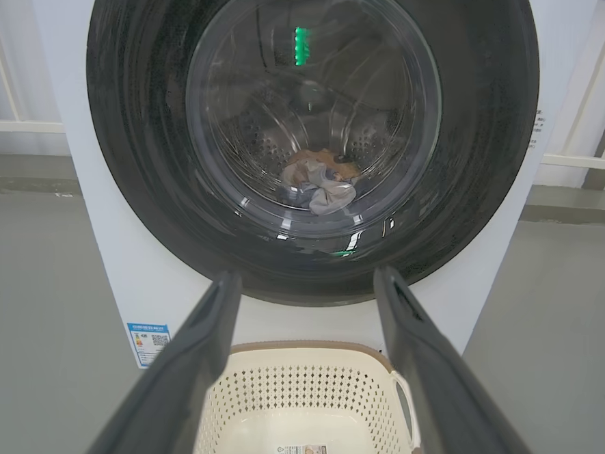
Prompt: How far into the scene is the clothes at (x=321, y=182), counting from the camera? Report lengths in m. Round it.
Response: 0.53

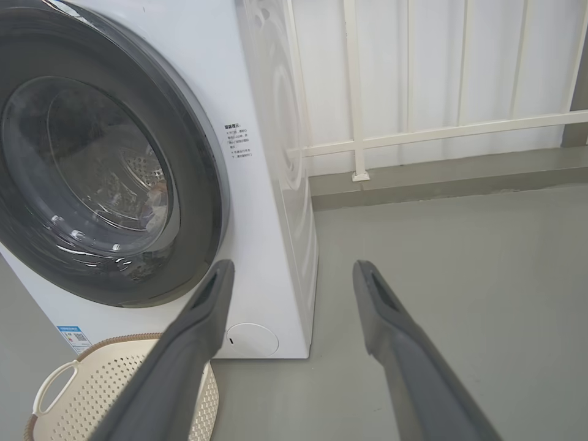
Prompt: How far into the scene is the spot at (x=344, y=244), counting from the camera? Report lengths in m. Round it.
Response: 1.01

